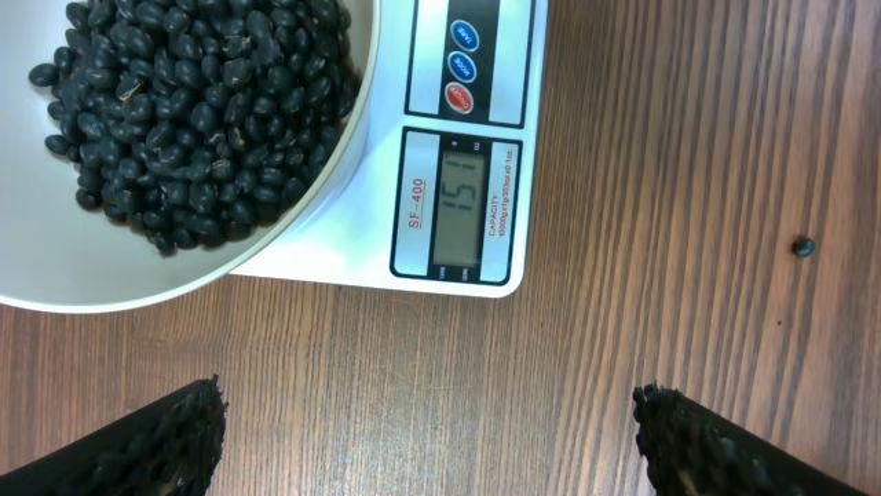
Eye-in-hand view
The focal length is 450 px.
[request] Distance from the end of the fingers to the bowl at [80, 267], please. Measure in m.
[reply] 0.136 m, roughly.
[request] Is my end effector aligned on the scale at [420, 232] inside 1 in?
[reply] yes
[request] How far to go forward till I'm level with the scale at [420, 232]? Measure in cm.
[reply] 11.5 cm in the pointing direction.
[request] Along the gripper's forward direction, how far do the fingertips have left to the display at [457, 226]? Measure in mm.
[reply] About 117 mm, forward only.
